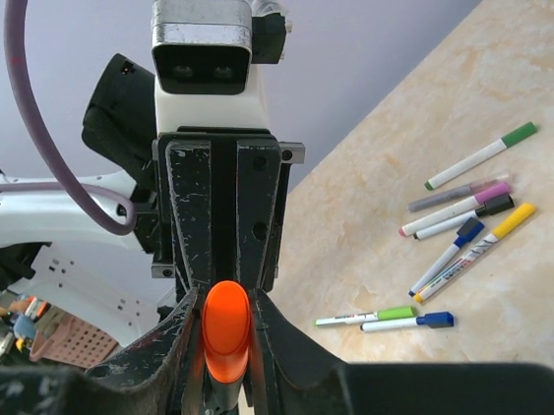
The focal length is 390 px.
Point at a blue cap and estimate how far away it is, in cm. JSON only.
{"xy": [441, 319], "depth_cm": 37.1}
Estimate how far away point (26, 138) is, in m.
0.710
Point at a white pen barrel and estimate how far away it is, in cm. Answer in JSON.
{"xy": [387, 325], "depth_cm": 42.2}
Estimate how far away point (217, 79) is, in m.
0.180
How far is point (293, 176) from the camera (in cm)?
79.9
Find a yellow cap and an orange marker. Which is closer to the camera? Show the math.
Yellow cap: at (520, 215), depth: about 36.4 cm
Orange marker: at (226, 305), depth: about 12.4 cm
Compare the depths: 12.4 < 36.4
Closer: orange marker
